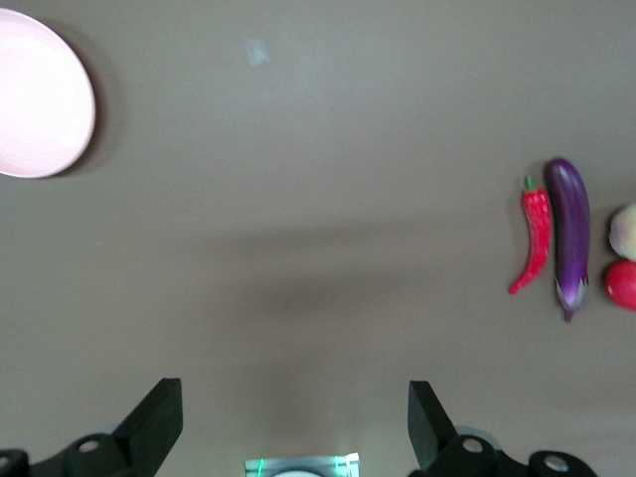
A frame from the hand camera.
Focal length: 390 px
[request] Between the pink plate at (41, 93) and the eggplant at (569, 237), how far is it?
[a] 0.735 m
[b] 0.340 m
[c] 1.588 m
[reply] a
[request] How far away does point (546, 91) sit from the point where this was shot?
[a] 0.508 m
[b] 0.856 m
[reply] a
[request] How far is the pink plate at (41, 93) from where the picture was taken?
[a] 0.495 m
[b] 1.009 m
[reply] a
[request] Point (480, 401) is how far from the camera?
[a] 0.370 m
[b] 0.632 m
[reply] b
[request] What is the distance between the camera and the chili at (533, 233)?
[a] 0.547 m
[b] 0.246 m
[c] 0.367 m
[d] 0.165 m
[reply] a
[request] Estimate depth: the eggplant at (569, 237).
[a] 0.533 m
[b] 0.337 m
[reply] a
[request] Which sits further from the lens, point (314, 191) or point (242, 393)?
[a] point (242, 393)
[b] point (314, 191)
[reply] a
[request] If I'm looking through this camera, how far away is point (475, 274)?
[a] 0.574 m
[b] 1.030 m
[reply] a
